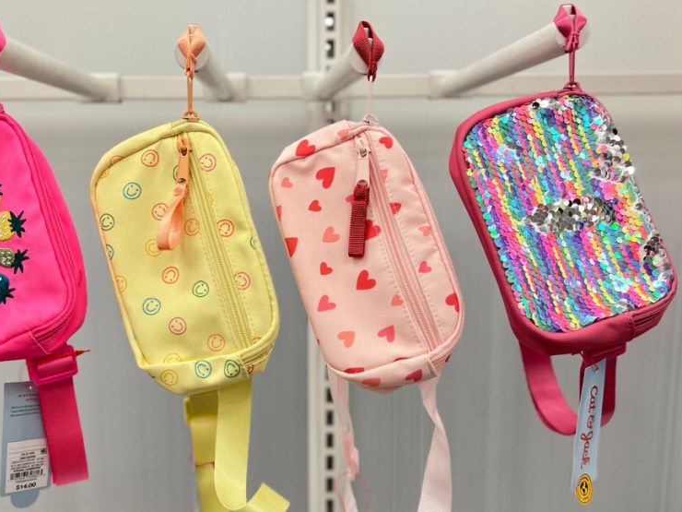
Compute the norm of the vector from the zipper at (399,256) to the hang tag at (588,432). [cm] About 18.1 cm.
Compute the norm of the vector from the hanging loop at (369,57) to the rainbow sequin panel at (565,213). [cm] About 17.2 cm.
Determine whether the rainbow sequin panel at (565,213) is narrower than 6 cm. No.
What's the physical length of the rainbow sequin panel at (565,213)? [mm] About 155 mm.
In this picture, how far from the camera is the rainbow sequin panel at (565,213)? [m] About 0.483 m.
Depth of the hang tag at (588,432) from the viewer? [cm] About 48.9 cm.
